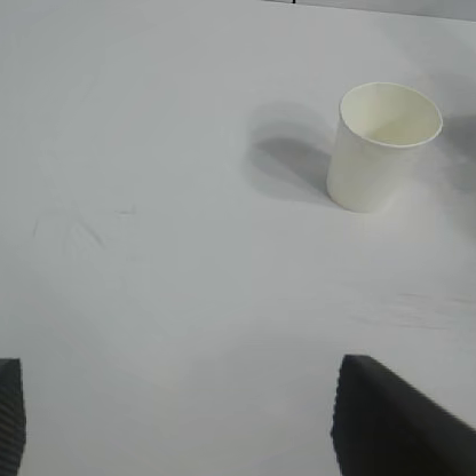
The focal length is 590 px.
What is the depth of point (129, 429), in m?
0.368
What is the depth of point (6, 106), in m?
0.539
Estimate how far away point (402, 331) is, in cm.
41.3
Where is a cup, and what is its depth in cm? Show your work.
Position in the image: (388, 120)
Endpoints: (331, 197), (410, 88)
Span in the image = sqrt((410 - 331)^2 + (197 - 88)^2) = 135 px
True span: about 9.9 cm
Distance from the camera = focal length * true span / span in the image = 590 * 9.9 / 135 = 43.3 cm
